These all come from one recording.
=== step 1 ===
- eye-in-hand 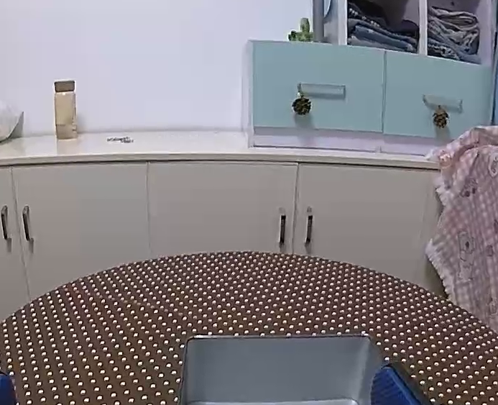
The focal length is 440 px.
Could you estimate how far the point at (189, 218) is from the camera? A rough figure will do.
approx. 112 cm

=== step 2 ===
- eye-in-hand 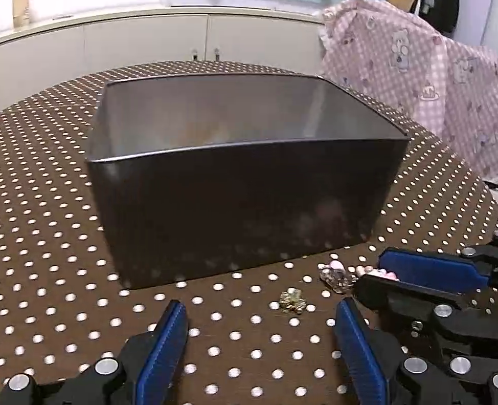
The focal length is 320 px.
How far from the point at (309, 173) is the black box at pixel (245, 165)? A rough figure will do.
approx. 3 cm

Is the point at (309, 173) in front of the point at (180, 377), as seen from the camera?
no

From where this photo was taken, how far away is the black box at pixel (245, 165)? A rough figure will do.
approx. 11 cm

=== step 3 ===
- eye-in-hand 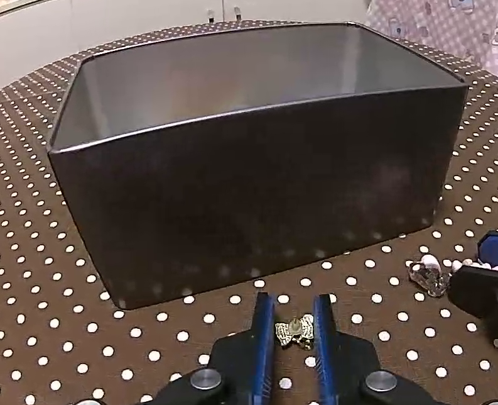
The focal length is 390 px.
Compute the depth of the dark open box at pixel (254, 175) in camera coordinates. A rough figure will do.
approx. 11 cm

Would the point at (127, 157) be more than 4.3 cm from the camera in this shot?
yes

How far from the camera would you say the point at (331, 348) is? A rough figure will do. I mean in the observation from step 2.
approx. 12 cm

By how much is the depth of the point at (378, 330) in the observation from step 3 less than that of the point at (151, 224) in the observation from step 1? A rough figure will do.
99 cm

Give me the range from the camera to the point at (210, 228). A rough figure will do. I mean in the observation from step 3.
approx. 12 cm

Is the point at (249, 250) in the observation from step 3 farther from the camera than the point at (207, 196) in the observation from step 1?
no

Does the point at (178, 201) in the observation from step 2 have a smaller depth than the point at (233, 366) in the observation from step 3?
no

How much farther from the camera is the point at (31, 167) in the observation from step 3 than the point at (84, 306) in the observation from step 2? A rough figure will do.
10 cm

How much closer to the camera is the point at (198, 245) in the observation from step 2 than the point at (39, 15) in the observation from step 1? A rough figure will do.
123 cm

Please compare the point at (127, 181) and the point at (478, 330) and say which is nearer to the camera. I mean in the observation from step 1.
the point at (478, 330)

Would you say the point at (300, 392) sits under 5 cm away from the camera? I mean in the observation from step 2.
no

